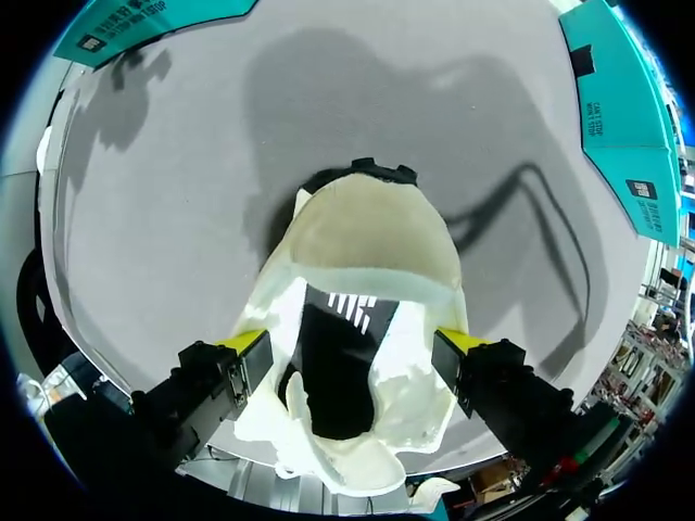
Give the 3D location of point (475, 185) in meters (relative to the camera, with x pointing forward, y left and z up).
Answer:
(0.162, -0.099, 0.053)

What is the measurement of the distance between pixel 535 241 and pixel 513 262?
37 millimetres

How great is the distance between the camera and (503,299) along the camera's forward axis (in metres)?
0.188

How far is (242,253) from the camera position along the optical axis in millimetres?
168

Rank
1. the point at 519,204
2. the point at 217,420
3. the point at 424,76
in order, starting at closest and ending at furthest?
the point at 217,420 → the point at 424,76 → the point at 519,204

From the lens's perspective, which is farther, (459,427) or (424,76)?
(459,427)

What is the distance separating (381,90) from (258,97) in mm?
95

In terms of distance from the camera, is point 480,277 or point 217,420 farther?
point 480,277

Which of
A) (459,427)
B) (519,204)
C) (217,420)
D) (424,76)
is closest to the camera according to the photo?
(217,420)

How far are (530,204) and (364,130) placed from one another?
0.166 m

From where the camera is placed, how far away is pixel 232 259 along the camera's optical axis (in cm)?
16.9

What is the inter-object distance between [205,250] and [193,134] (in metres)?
0.102

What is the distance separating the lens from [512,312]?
0.192 meters

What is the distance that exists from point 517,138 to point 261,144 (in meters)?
0.221

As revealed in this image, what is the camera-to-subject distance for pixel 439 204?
0.165 metres

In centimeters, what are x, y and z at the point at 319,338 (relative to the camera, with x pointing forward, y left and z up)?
(17.4, 2.6, -7.0)

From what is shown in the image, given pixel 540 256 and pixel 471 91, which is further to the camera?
pixel 540 256

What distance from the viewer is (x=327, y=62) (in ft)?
0.445

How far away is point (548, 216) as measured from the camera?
170mm

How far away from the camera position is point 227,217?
16.1cm

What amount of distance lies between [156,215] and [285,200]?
134 millimetres

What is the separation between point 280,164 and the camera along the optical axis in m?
0.154

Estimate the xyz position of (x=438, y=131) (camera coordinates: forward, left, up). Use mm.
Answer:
(152, -66, 91)
